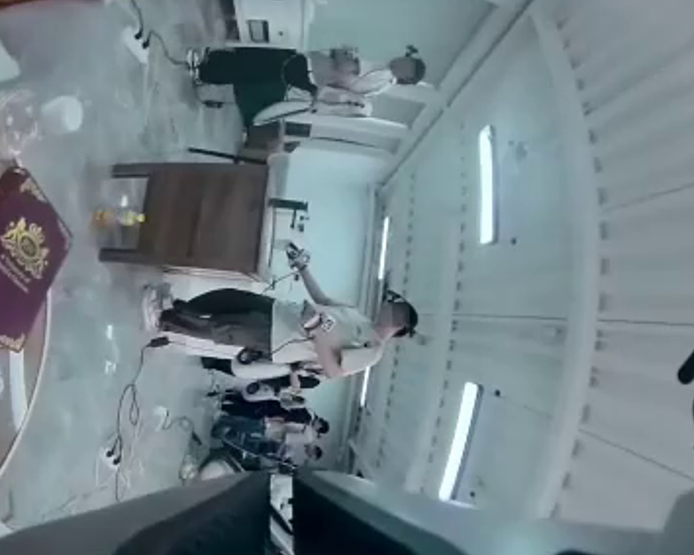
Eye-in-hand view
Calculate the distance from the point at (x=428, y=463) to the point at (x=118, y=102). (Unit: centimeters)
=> about 448 cm
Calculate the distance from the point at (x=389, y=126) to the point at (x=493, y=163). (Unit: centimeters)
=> about 272 cm
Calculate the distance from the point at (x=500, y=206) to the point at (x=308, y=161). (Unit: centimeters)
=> about 357 cm
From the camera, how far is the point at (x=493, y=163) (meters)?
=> about 2.75 m
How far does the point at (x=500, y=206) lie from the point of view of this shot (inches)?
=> about 121 in
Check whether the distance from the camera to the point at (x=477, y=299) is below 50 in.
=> no
